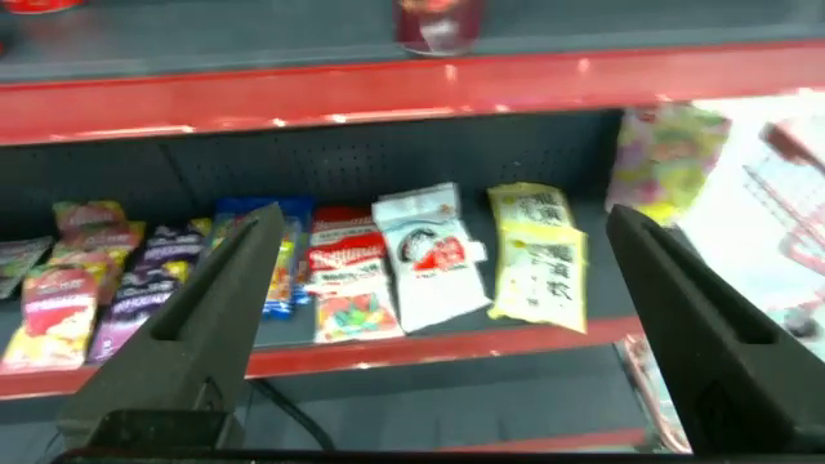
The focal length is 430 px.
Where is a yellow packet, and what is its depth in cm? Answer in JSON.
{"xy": [543, 255], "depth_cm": 68.4}
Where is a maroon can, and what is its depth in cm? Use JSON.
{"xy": [440, 23], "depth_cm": 28.9}
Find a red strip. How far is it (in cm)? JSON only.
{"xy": [410, 89], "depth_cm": 31.2}
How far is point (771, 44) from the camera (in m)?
0.323
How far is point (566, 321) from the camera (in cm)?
60.9
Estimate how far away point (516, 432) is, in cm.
90.6
